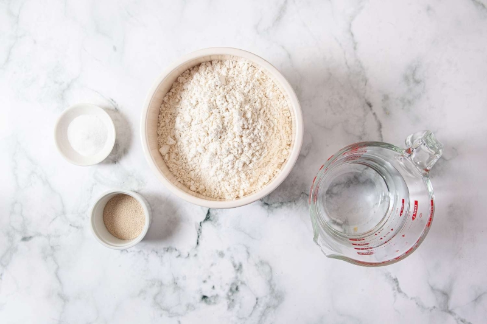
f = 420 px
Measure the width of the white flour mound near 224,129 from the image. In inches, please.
5.5

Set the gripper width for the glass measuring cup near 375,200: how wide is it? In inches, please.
5.4

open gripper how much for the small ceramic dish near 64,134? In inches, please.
2.8

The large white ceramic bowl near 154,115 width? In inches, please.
6.4

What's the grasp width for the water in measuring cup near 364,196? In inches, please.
4.0

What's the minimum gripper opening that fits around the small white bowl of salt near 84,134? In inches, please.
2.8

